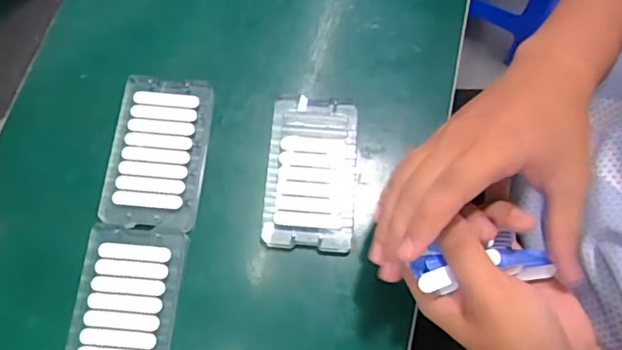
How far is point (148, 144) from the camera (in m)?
0.400
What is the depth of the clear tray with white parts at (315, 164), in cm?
40.6
